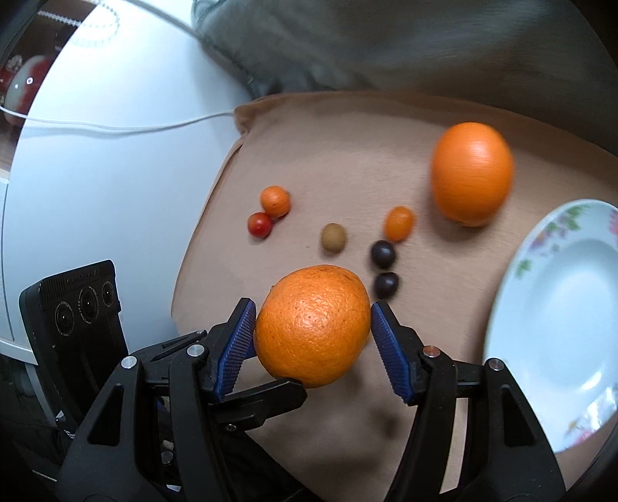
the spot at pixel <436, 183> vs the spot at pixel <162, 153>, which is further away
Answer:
the spot at pixel <162, 153>
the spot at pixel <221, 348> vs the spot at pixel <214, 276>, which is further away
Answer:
the spot at pixel <214, 276>
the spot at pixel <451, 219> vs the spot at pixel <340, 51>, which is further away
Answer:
the spot at pixel <340, 51>
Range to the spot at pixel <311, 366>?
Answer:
~3.8 in
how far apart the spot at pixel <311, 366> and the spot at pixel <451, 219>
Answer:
~5.4 in
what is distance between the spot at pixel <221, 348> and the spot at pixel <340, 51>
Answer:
~10.0 in
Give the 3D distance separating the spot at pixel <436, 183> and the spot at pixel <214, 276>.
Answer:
~11.9 in
